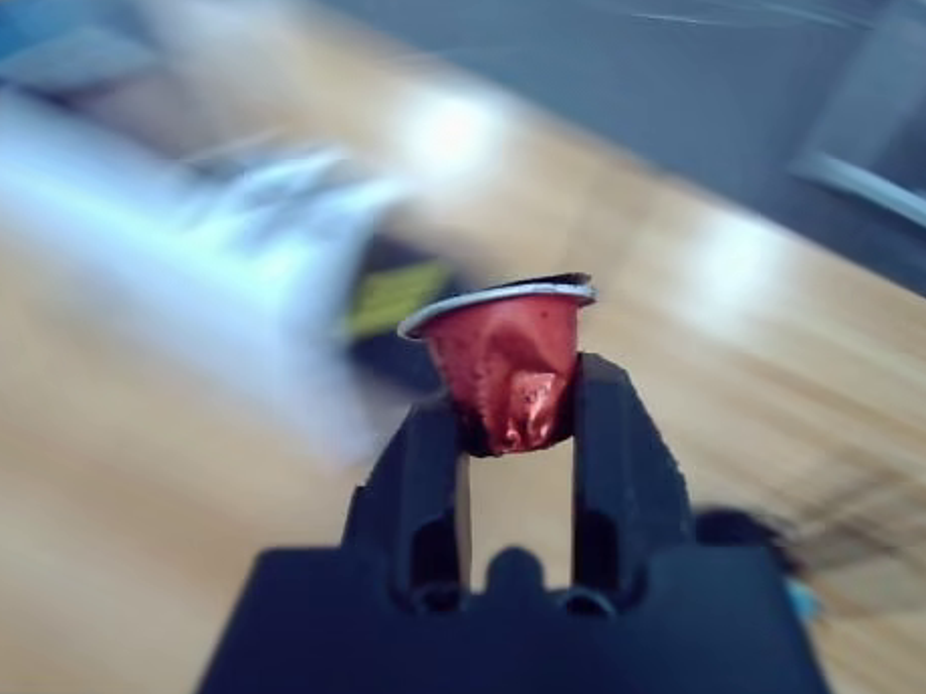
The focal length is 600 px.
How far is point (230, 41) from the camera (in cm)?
60.0
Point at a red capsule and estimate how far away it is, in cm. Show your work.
Pixel: (505, 343)
Endpoints: (491, 289), (531, 448)
Apparent span = √((531 − 491)² + (448 − 289)²) = 164 px
Physical span ≈ 2.8 cm
Depth = focal length × physical span ÷ apparent span = 600 × 2.8 ÷ 164 = 10.2 cm
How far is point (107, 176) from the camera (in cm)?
26.7
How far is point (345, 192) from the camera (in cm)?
27.3
